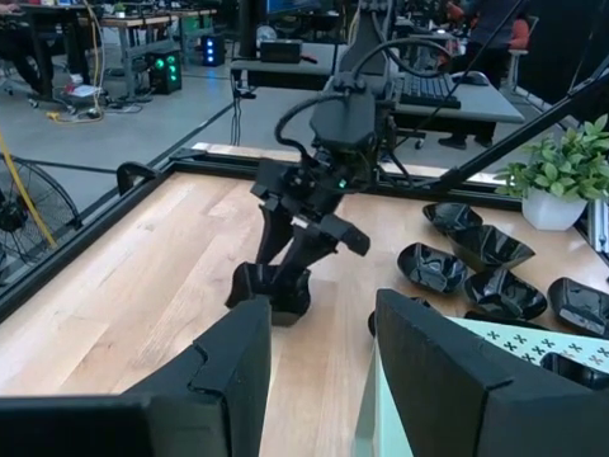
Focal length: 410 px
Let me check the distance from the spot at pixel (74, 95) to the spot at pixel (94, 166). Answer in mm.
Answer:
approximately 1742 millimeters
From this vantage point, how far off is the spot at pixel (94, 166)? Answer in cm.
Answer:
approximately 312.1 centimeters
